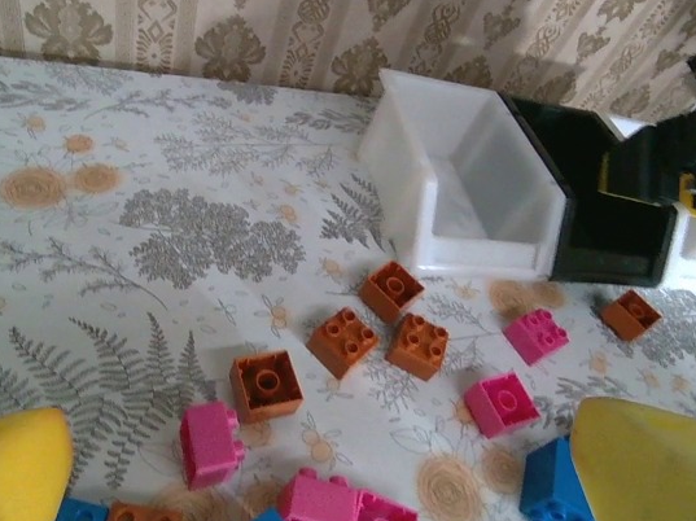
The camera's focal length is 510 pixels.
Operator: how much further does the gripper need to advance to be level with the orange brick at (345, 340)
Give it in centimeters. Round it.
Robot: The orange brick at (345, 340) is 18 cm ahead.
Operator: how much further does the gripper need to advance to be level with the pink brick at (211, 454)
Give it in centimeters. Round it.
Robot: The pink brick at (211, 454) is 10 cm ahead.
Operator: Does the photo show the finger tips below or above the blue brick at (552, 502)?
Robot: In the photo, the finger tips are above the blue brick at (552, 502).
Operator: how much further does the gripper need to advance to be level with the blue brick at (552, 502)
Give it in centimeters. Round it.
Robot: The blue brick at (552, 502) is 11 cm ahead.
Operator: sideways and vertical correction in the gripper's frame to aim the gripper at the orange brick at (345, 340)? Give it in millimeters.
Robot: Move 19 mm to the right and 116 mm down.
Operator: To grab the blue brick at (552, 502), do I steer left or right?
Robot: Going by the photo, right.
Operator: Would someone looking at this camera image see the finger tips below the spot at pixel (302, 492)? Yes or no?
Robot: No.
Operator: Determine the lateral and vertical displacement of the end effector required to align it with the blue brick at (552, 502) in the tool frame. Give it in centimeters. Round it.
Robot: The in-plane displacement from the gripper axis to the blue brick at (552, 502) amounts to 13 cm to the right and 17 cm down.
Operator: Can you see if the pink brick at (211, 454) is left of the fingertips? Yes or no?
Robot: yes
